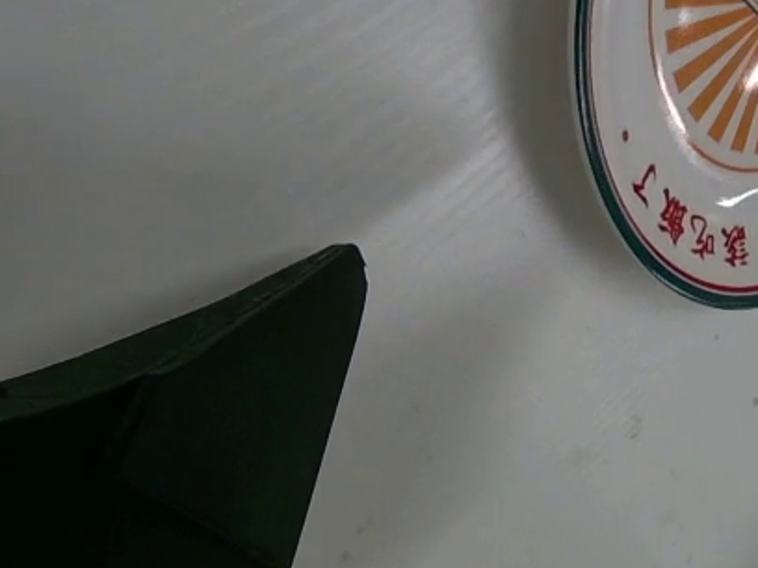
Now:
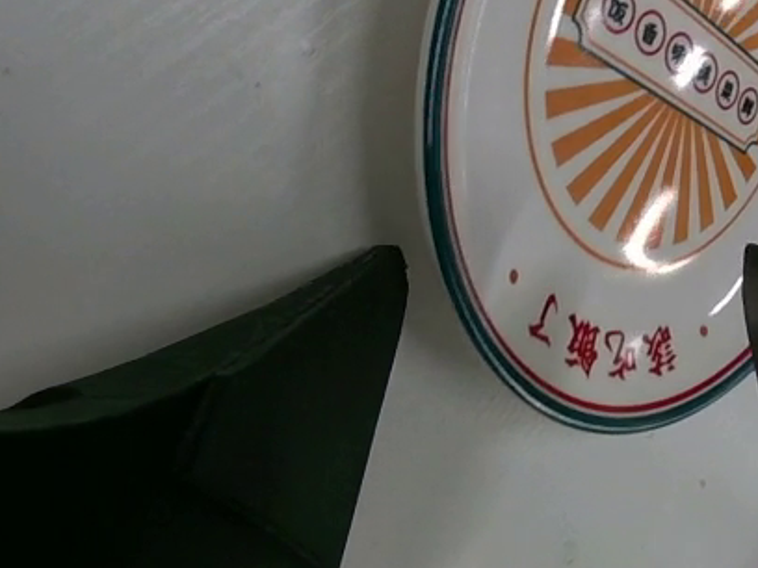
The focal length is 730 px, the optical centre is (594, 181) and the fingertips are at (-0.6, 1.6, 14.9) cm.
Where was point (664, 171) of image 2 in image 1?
[753, 83]
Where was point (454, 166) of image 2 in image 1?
[593, 24]
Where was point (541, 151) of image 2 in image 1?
[657, 35]
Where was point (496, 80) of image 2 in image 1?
out of view
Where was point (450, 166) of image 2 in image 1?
[592, 21]
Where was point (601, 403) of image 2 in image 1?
[684, 271]
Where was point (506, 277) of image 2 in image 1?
[620, 134]
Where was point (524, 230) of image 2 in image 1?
[636, 100]
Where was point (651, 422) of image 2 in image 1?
[724, 300]
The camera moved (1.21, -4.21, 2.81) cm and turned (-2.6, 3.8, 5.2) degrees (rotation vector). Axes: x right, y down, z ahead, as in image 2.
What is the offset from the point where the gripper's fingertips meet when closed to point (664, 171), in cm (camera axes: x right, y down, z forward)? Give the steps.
Match in image 1: (753, 83)
Lens distortion: small
Without the rotation = (753, 83) rotated by (2.6, -3.8, -5.2) degrees = (693, 39)
Parallax in y = 39 − 171 = -132 px
Pixels from centre = 39 − 181 = -142 px
Depth = (focal length × move down − pixels from centre × move ahead) ÷ parallax = (730 × (-4.21) − (-142) × 2.81) ÷ (-132) = (-3073.3 − (-399.02)) ÷ (-132) = -2674.28 ÷ (-132) = 20.3 cm
Right of the camera = (x − centre x) × depth ÷ focal length = (664 − 594) × 20.3 ÷ 730 = 1.9 cm
Down from the camera = (y − centre y) × depth ÷ focal length = (171 − 181) × 20.3 ÷ 730 = -0.3 cm
From the fingertips = (right, down, depth) − fingertips = (1.9, -0.3, 20.3) − (-0.6, 1.6, 14.9) = (2.5, -1.9, 5.4) cm
Between the fingers? no
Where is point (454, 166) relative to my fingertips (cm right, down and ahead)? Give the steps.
Match in image 1: (593, 24)
Lens distortion: small
Without the rotation = (593, 24) rotated by (2.6, -3.8, -5.2) degrees = (528, -9)
Parallax in y = -9 − 166 = -175 px
Pixels from centre = -9 − 181 = -190 px
Depth = (focal length × move down − pixels from centre × move ahead) ÷ parallax = (730 × (-4.21) − (-190) × 2.81) ÷ (-175) = (-3073.3 − (-533.9)) ÷ (-175) = -2539.4 ÷ (-175) = 14.5 cm
Right of the camera = (x − centre x) × depth ÷ focal length = (454 − 594) × 14.5 ÷ 730 = -2.8 cm
Down from the camera = (y − centre y) × depth ÷ focal length = (166 − 181) × 14.5 ÷ 730 = -0.3 cm
From the fingertips = (right, down, depth) − fingertips = (-2.8, -0.3, 14.5) − (-0.6, 1.6, 14.9) = (-2.2, -1.9, -0.4) cm
Between the fingers? maybe
